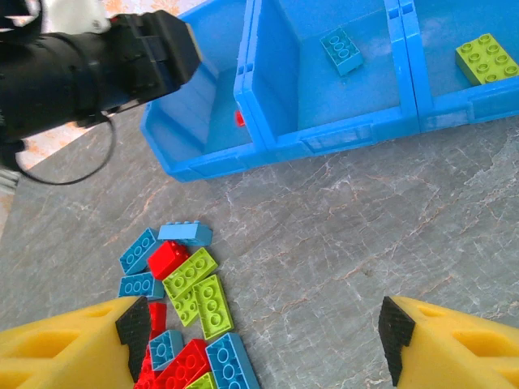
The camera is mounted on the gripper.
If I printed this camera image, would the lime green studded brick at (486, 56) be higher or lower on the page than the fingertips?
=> The lime green studded brick at (486, 56) is higher in the camera image.
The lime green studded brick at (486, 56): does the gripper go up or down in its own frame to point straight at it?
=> Move the gripper up.
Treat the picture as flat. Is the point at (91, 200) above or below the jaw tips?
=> In the picture, the point at (91, 200) is above the jaw tips.
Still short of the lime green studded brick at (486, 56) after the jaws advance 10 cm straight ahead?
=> Yep
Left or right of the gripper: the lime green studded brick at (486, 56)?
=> Easy: right.
